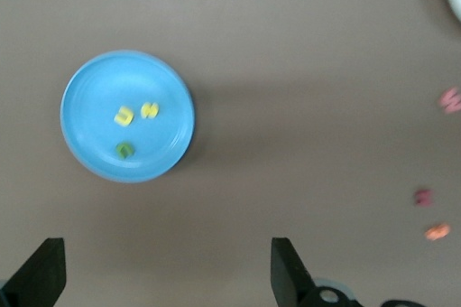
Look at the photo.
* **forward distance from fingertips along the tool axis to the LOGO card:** Not visible.
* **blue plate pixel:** (95, 99)
